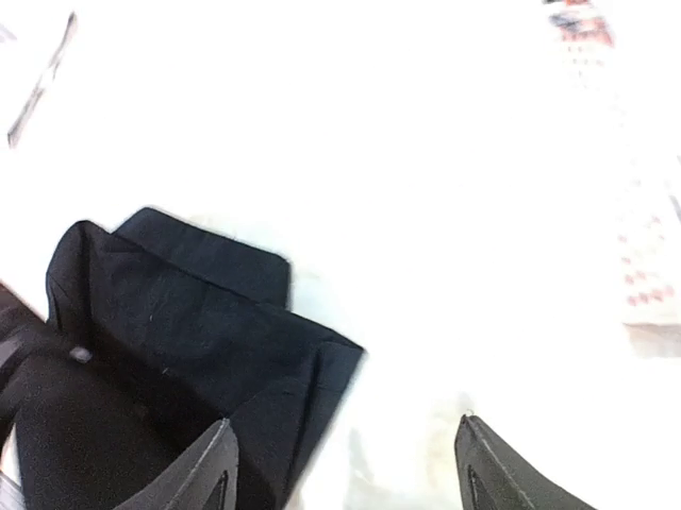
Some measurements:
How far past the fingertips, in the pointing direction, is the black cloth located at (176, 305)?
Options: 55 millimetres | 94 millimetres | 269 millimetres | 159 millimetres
159 millimetres
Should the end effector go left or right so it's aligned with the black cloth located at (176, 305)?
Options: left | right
left
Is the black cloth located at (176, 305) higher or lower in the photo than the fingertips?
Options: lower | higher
higher
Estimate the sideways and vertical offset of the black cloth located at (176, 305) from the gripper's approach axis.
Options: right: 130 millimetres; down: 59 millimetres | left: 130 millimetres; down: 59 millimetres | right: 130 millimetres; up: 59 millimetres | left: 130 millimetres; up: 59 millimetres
left: 130 millimetres; down: 59 millimetres
